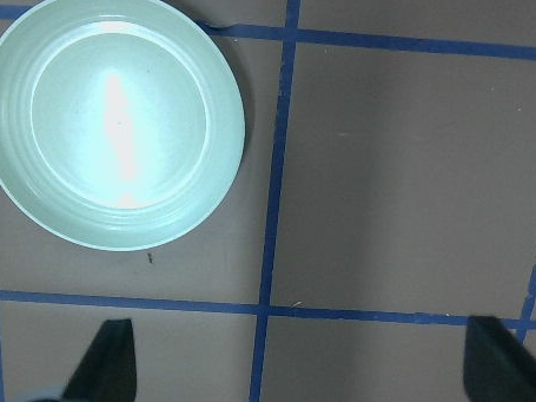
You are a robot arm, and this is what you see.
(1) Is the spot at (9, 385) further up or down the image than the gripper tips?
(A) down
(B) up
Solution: (A) down
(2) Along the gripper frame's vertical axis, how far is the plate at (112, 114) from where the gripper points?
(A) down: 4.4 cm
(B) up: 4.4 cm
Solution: (B) up: 4.4 cm
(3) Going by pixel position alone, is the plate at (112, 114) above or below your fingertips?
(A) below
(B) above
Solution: (B) above
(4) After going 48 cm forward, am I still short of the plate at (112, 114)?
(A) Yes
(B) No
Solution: (B) No
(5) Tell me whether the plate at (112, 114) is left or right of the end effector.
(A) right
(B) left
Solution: (B) left
